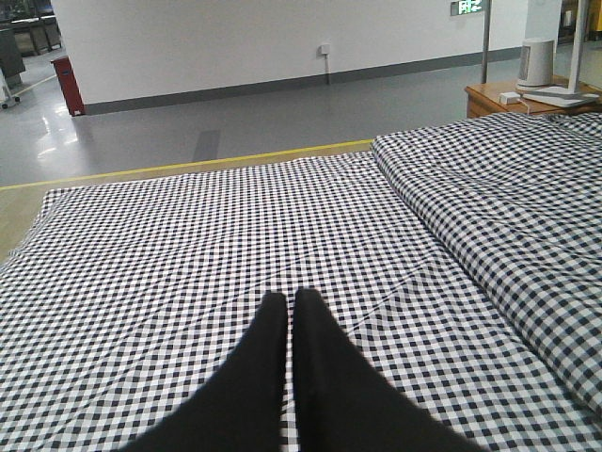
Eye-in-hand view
(1) I need the actual distance from the flat bed near (170,265) to the spot at (548,165), not the on-screen one.
[1] 86.2 centimeters
[2] 31.6 centimeters
[3] 142.3 centimeters
[4] 52.2 centimeters
Solution: [1]
(2) I need the actual distance from the spot at (204,280) to the spot at (517,166), not the on-screen one.
[1] 75.0 centimeters
[2] 273.3 centimeters
[3] 177.6 centimeters
[4] 115.4 centimeters
Solution: [1]
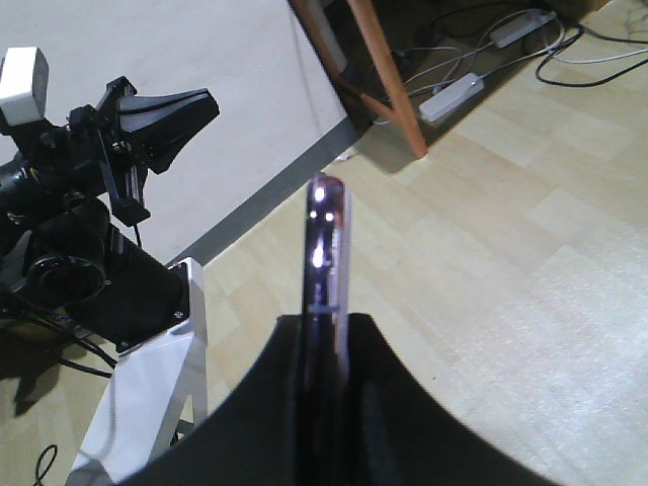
(3) I need the actual distance from the spot at (565,73) to the phone near (326,252), not the on-screen one.
[1] 580.5 centimeters
[2] 169.5 centimeters
[3] 313.7 centimeters
Solution: [2]
(4) I need the actual distance from the spot at (381,206) to the spot at (130,119), not the on-screen one.
[1] 11.5 centimeters
[2] 25.1 centimeters
[3] 54.8 centimeters
[4] 119.5 centimeters
Solution: [4]
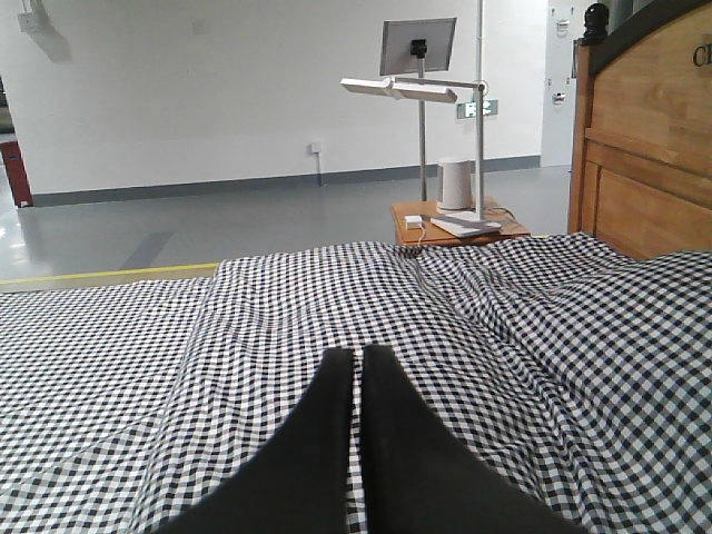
(5) I need the actual distance from the bed near (501,313) to the spot at (582,55), not the on-screen one.
[1] 82.3 centimeters
[2] 41.2 centimeters
Solution: [1]
(6) I need the actual distance from the nightstand near (432,235) to the wooden headboard near (645,146), not the on-screen one.
[1] 108.4 centimeters
[2] 66.7 centimeters
Solution: [2]
